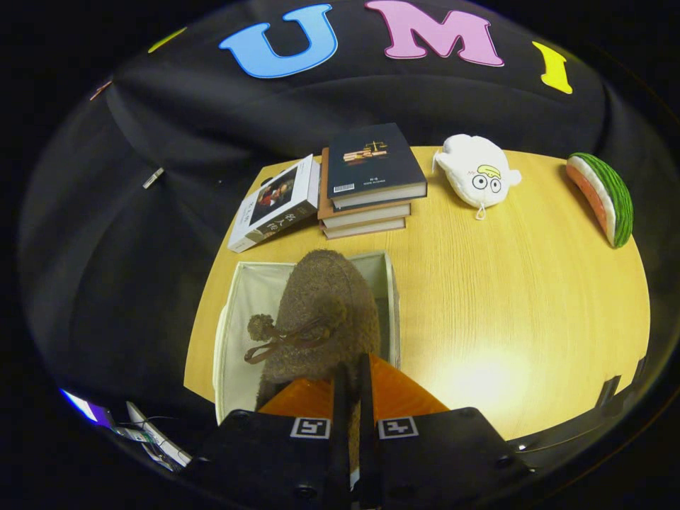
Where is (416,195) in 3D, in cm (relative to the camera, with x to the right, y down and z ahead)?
(13.1, -12.0, 37.4)

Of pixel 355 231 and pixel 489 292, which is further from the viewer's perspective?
pixel 355 231

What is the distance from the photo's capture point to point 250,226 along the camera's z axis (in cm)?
50.7

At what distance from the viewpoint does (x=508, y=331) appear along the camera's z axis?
0.928 feet

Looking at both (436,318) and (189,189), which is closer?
(436,318)

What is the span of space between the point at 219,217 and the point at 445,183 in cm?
90.6

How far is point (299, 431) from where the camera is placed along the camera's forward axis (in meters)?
0.06

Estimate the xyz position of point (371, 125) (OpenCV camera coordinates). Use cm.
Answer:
(8.7, -45.7, 60.3)

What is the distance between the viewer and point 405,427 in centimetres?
5.5

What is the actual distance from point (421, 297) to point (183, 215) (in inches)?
38.59

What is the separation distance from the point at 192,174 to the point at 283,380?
3.290ft

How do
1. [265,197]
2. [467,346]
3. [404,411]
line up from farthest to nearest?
[265,197] → [467,346] → [404,411]

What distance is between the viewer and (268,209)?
486 millimetres

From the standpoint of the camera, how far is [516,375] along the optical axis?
0.775 feet

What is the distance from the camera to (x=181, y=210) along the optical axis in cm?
82.0

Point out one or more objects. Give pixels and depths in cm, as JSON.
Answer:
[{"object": "storage box", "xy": [238, 312], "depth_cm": 26.6}]

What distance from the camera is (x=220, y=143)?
67.7 centimetres

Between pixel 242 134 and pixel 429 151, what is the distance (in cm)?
61.2
